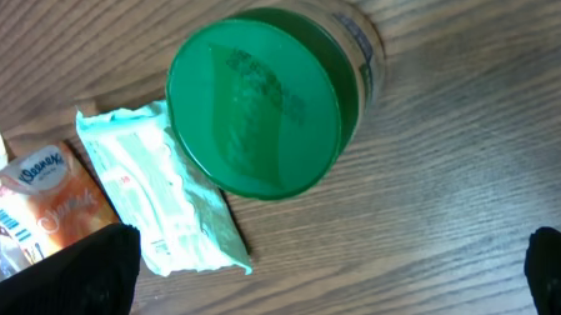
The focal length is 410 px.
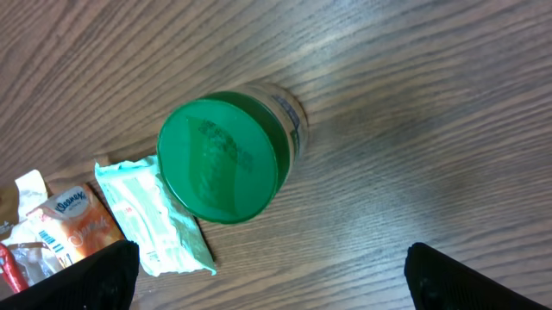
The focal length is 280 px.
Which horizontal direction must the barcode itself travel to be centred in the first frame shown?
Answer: Right.
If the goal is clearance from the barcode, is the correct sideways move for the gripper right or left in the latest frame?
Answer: Right.
